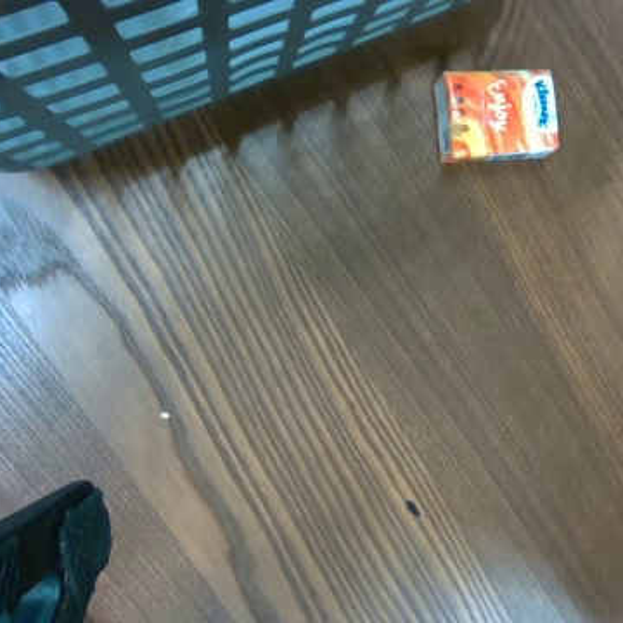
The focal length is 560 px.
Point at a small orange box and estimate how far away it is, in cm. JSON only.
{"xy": [497, 104], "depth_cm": 34.6}
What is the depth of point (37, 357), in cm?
31.8
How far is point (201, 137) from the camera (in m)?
0.334
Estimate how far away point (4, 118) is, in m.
0.198
